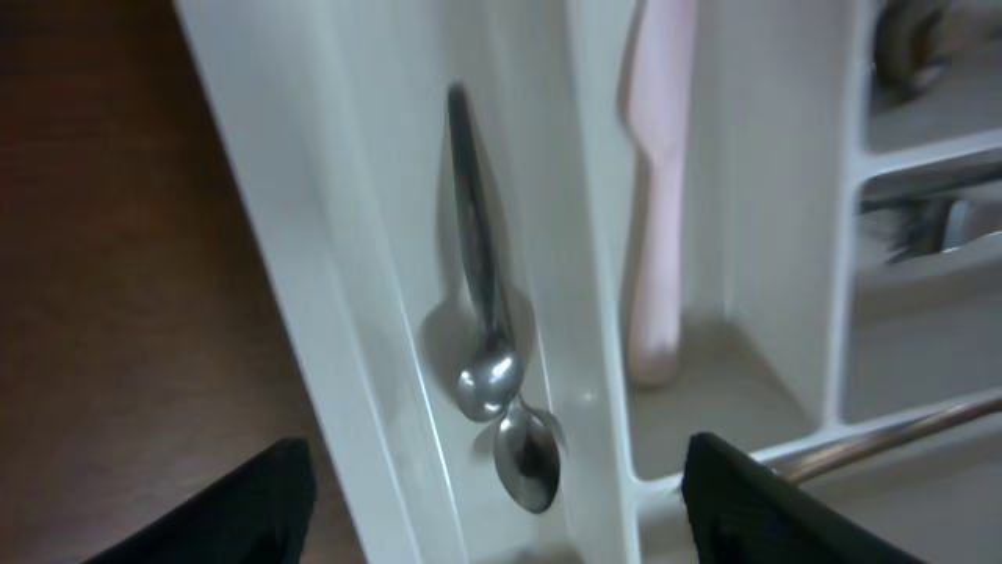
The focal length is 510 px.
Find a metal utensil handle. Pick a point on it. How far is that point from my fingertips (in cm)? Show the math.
Where the fingertips would meet: pixel (497, 463), depth ~ 9.5 cm
Metal utensil handle: pixel (472, 209), depth ~ 18.4 cm
Forward = object depth - fingertip depth = 18.4 - 9.5 = 8.9 cm
Right of the fingertips ~ -1.0 cm
Down from the fingertips ~ -6.0 cm
Distance = sqrt(forward**2 + right**2 + down**2) = sqrt(8.9**2 + (-1.0)**2 + (-6.0)**2) = 10.8 cm
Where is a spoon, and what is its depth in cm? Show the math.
Pixel: (526, 453)
Opposite edges: (496, 465), (556, 445)
Size in pixels = sqrt((556 - 496)**2 + (465 - 445)**2) = 63 px
Actual size ~ 2.7 cm
Distance = focal length * actual size / size in pixels = 510 * 2.7 / 63 = 21.9 cm
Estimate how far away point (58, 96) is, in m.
0.157
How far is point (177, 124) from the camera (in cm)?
16.5
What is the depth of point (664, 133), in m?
0.187
